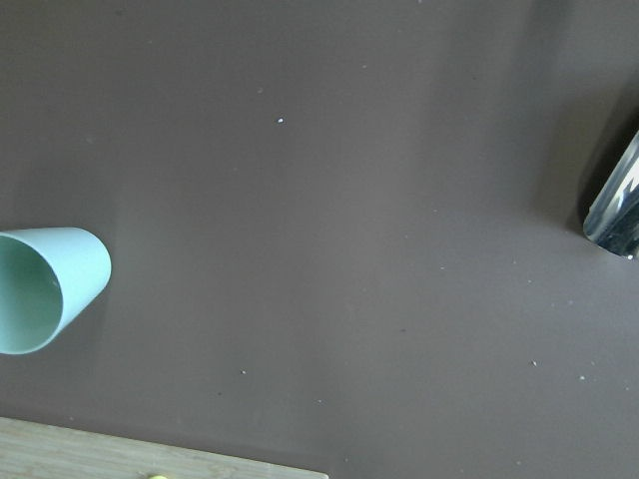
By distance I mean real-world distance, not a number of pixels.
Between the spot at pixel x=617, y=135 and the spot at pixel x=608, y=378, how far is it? It's about 18.8 cm.
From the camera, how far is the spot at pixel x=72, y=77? Maybe 33.4 cm.
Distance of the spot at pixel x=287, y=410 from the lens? That's 37.6 cm.
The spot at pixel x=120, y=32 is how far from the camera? Somewhere near 32.8 cm.
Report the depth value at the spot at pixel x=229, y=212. The depth is 34.8 cm.
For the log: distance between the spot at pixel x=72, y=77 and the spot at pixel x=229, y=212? It comes to 14.8 cm.
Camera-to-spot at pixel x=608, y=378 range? That's 36.3 cm.
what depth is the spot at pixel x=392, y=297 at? 35.7 cm from the camera.
